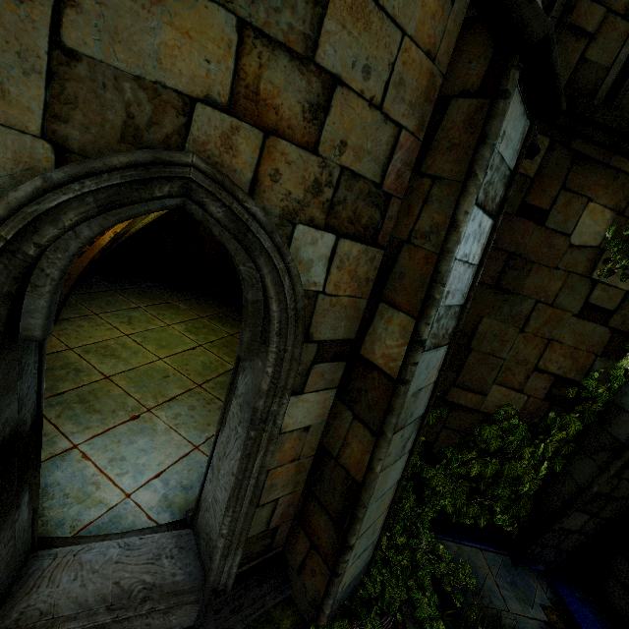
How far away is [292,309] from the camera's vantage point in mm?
2260

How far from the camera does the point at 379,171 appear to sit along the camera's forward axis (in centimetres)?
232

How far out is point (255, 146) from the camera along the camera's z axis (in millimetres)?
1782

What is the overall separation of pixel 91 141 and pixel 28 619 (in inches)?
146

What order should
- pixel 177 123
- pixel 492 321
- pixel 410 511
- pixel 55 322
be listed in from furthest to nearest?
pixel 55 322, pixel 410 511, pixel 492 321, pixel 177 123

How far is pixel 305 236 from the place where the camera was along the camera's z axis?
2156 millimetres

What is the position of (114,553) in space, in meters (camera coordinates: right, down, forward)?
(-2.00, 2.40, 3.15)

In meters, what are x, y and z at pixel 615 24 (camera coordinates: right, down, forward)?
(3.22, -3.10, 3.36)

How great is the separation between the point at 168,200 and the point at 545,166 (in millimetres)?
4235

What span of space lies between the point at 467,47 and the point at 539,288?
310 centimetres

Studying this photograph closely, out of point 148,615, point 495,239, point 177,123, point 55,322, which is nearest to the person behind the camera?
point 177,123

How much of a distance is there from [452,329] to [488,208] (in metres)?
1.08

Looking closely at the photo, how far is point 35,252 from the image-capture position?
1.57m

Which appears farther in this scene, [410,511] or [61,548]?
[410,511]

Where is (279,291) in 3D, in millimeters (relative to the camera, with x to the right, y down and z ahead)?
(-244, -161, 2195)

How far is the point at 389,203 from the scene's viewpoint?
2.51 m

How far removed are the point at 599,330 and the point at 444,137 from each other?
388 centimetres

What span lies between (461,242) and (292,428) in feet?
6.98

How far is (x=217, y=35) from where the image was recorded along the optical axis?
153 cm

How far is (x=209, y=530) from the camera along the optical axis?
3.16 meters

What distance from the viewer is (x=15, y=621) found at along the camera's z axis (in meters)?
2.54

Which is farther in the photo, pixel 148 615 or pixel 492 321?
pixel 492 321

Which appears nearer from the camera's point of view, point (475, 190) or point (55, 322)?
point (475, 190)
